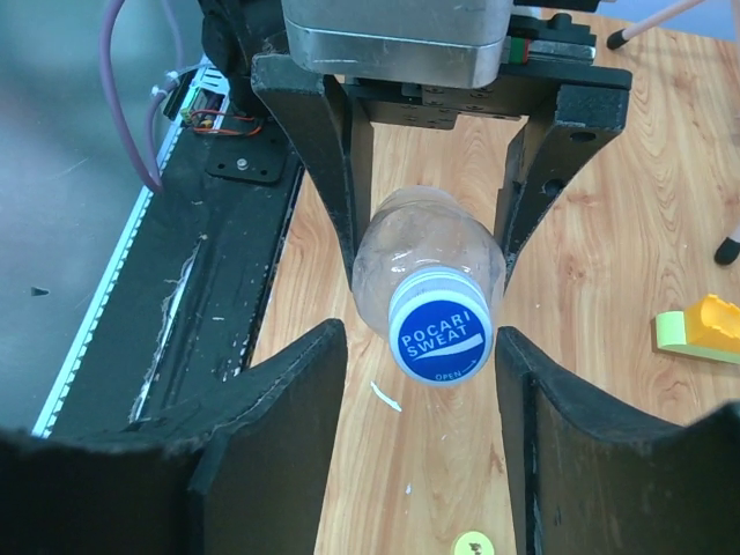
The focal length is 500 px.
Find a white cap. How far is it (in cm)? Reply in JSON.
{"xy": [442, 338], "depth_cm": 13.9}
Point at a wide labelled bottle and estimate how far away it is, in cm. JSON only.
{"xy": [428, 268], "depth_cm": 15.9}
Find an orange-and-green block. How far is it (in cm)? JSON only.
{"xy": [708, 330], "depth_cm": 40.3}
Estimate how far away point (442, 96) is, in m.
0.17
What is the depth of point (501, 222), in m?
0.21
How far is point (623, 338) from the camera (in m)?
0.45
